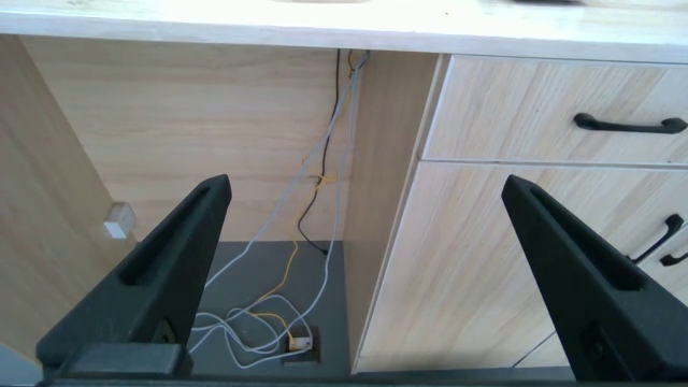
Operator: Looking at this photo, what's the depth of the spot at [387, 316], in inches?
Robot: Roughly 27.4in.
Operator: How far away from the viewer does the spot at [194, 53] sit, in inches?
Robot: 30.0in, roughly.
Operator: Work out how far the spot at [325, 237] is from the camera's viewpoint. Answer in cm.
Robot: Its depth is about 123.1cm.
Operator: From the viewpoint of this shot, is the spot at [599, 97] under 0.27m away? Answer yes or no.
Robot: no
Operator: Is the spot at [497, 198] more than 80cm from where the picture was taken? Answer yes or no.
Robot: no
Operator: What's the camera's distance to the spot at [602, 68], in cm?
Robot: 35.6cm or so.
